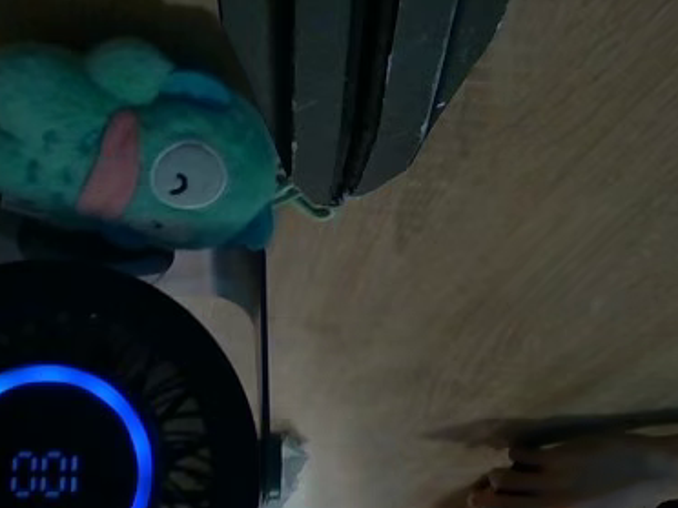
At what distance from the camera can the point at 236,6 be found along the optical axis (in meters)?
0.07

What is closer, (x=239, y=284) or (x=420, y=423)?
(x=239, y=284)

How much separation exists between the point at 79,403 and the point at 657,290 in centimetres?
29.5

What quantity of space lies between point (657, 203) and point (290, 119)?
26.9 centimetres

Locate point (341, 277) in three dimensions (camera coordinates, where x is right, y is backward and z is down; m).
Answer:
(0.001, -0.362, 0.012)

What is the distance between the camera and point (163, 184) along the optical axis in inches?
8.84

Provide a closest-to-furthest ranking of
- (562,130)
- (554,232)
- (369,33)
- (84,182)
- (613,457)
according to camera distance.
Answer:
(369,33) < (84,182) < (562,130) < (554,232) < (613,457)

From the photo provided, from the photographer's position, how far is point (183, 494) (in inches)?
9.30

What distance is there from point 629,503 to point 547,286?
0.27 metres

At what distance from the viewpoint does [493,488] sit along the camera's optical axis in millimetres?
618

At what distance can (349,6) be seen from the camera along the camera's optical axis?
7.2 centimetres

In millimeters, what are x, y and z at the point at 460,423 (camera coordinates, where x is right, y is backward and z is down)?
(94, -578, 133)

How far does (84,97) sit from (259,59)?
14.1cm

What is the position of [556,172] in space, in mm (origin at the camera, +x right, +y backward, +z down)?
(84, -295, -32)

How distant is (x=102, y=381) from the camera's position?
0.783 ft

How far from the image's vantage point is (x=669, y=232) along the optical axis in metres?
0.34

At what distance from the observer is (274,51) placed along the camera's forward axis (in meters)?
0.08

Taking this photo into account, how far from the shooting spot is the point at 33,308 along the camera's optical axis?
0.23m

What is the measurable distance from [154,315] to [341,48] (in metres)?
0.18

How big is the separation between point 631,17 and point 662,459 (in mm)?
429

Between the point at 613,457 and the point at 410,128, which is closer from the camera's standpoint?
the point at 410,128

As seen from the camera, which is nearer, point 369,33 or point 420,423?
point 369,33

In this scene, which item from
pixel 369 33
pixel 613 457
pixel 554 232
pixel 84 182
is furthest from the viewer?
pixel 613 457
